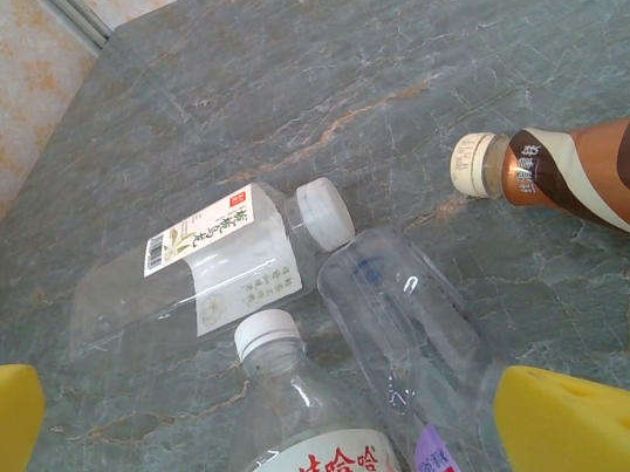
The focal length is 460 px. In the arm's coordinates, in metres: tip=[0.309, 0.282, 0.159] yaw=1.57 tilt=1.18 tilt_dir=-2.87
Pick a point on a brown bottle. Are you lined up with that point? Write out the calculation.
Brown bottle: pixel (581, 172)
Going straight down, the gripper lands at: (415, 455)
Offset right in the picture ~ 0.084 m
Offset up in the picture ~ 0.094 m
Picture right, in the arm's axes = (cos(yaw), sin(yaw)) = (cos(1.57), sin(1.57)) = (0.001, 1.000)
Picture up, in the arm's axes = (-sin(yaw), cos(yaw)) = (-1.000, 0.001)
Move = offset right * picture right + offset up * picture up = 0.084 * (0.001, 1.000) + 0.094 * (-1.000, 0.001) = (-0.094, 0.084) m
New position = tip + move = (0.309, 0.282) + (-0.094, 0.084) = (0.215, 0.366) m
Length of the move = sqrt((-0.094)**2 + 0.084**2) = 0.126 m
Lined up (within 0.02 m)? 0.126 >= 0.02, so no
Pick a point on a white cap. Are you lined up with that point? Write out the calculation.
White cap: pixel (268, 325)
Going straight down, the gripper lands at: (415, 455)
Offset right in the picture ~ -0.061 m
Offset up in the picture ~ 0.063 m
Picture right, in the arm's axes = (cos(yaw), sin(yaw)) = (cos(1.57), sin(1.57)) = (0.001, 1.000)
Picture up, in the arm's axes = (-sin(yaw), cos(yaw)) = (-1.000, 0.001)
Move = offset right * picture right + offset up * picture up = -0.061 * (0.001, 1.000) + 0.063 * (-1.000, 0.001) = (-0.063, -0.061) m
New position = tip + move = (0.309, 0.282) + (-0.063, -0.061) = (0.246, 0.221) m
Length of the move = sqrt((-0.063)**2 + (-0.061)**2) = 0.088 m
Lined up (within 0.02 m)? 0.088 >= 0.02, so no
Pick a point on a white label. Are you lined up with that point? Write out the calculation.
White label: pixel (232, 212)
Going straight down, the gripper lands at: (415, 455)
Offset right in the picture ~ -0.081 m
Offset up in the picture ~ 0.135 m
Picture right, in the arm's axes = (cos(yaw), sin(yaw)) = (cos(1.57), sin(1.57)) = (0.001, 1.000)
Picture up, in the arm's axes = (-sin(yaw), cos(yaw)) = (-1.000, 0.001)
Move = offset right * picture right + offset up * picture up = -0.081 * (0.001, 1.000) + 0.135 * (-1.000, 0.001) = (-0.135, -0.081) m
New position = tip + move = (0.309, 0.282) + (-0.135, -0.081) = (0.174, 0.201) m
Length of the move = sqrt((-0.135)**2 + (-0.081)**2) = 0.157 m
Lined up (within 0.02 m)? 0.157 >= 0.02, so no
